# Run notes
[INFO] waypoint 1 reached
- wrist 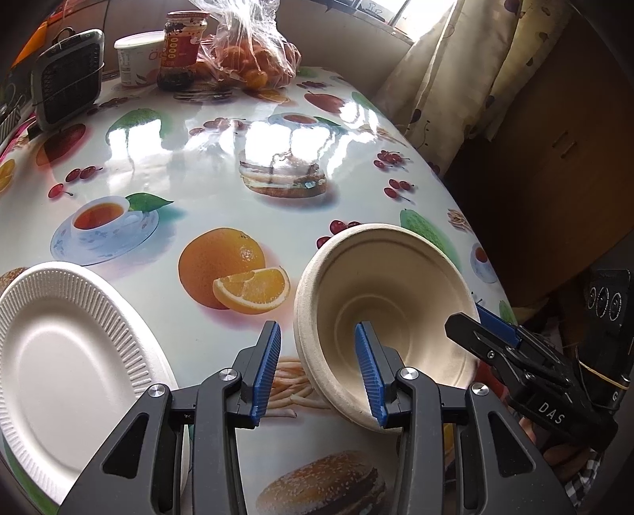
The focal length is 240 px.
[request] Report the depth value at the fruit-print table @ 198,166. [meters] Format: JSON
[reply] {"value_m": 0.200}
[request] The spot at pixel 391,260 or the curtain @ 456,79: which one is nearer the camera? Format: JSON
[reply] {"value": "spot at pixel 391,260"}
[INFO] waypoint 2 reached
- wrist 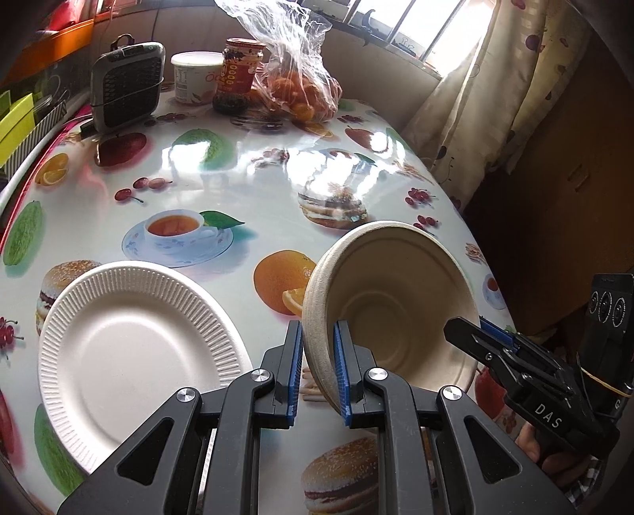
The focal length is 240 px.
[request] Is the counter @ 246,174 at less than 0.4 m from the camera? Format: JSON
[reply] {"value": true}
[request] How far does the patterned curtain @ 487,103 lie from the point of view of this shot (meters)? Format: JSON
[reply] {"value_m": 0.393}
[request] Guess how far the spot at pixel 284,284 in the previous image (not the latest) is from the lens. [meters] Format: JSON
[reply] {"value_m": 0.178}
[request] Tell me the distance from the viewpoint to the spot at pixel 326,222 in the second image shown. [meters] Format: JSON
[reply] {"value_m": 0.272}
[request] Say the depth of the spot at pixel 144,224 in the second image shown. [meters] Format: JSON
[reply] {"value_m": 0.190}
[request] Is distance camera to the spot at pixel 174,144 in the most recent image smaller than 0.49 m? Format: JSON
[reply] {"value": true}
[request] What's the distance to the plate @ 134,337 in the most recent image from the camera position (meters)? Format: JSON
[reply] {"value_m": 0.142}
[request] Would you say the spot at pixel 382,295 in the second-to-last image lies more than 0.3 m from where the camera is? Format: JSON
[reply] {"value": false}
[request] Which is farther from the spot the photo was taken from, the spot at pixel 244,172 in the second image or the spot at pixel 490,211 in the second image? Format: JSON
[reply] {"value": "spot at pixel 490,211 in the second image"}
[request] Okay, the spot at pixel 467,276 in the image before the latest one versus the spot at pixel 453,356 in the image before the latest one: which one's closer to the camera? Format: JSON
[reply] {"value": "spot at pixel 453,356 in the image before the latest one"}
